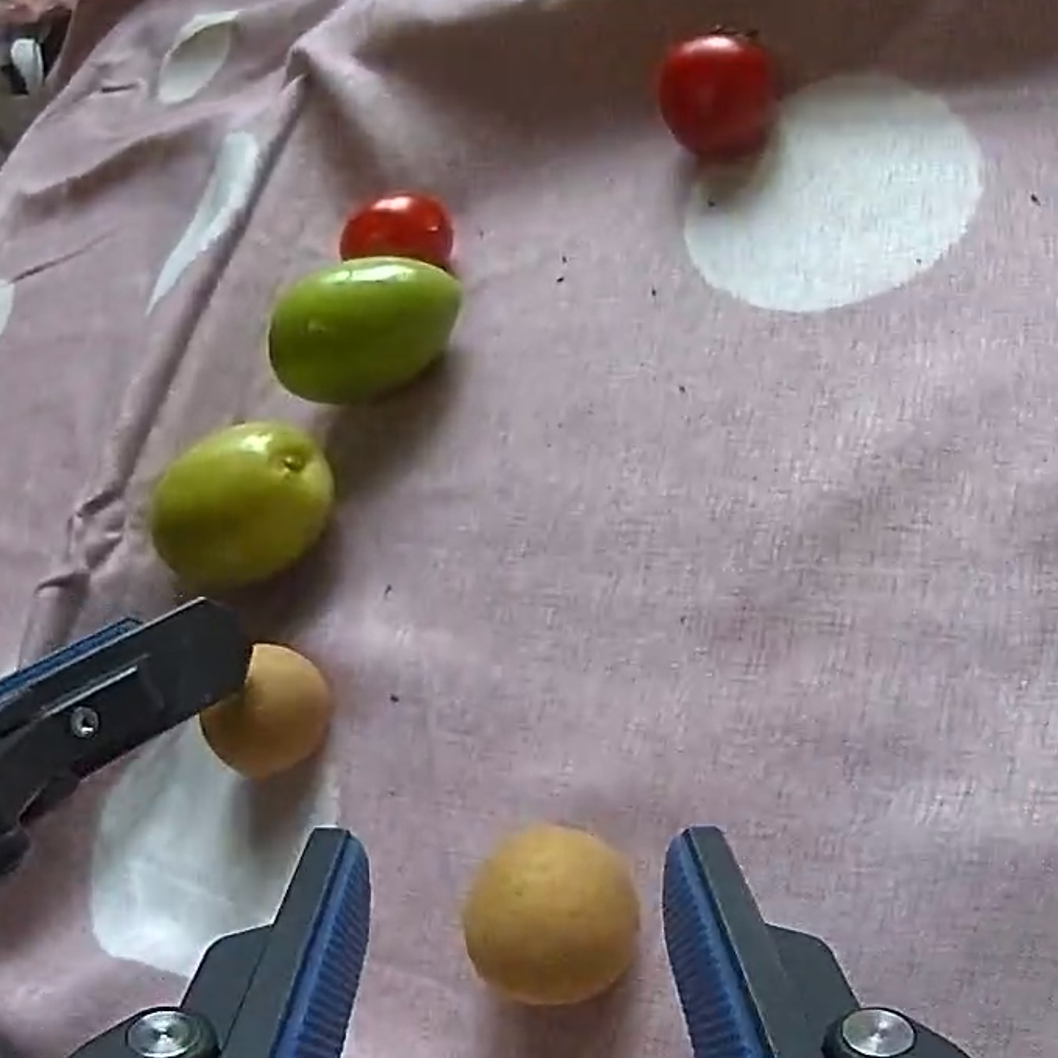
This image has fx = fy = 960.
width of the tan round fruit at (549, 918) more than 4 centimetres?
a. Yes b. No
Answer: b
Getting the red tomato at (714, 81) to the pale green fruit at (246, 497) means moving it which way on screen, right or left?
a. left b. right
Answer: a
In the camera view, which way is the spotted cloth at (1026, 504) from the tan round fruit at (549, 918): left or right?
a. right b. left
Answer: a
Which is it for the tan round fruit at (549, 918) to reach the pale green fruit at (246, 497): farther from the camera, or closer to it?
a. closer b. farther
Answer: b
For moving the spotted cloth at (1026, 504) to the tan round fruit at (549, 918), state the direction in the image: up or down.
a. down b. up
Answer: a
What vertical direction in the picture is the tan round fruit at (549, 918) from the red tomato at (714, 81), up or down?
a. down b. up
Answer: a
